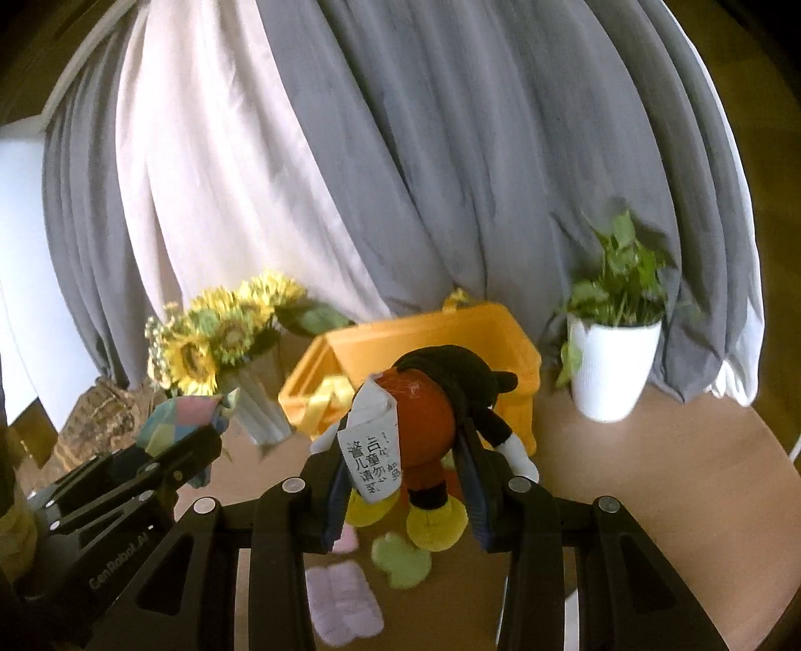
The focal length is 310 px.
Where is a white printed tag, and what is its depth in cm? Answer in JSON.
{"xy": [372, 446], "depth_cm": 8.6}
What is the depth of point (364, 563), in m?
0.264
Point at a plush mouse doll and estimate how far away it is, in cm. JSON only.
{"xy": [431, 416], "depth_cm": 10.3}
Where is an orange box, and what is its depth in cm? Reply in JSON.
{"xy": [506, 331], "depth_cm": 38.0}
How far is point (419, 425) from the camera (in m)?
0.102
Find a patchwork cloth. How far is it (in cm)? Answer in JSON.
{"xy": [183, 416], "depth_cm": 12.5}
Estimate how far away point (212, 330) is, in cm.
33.7
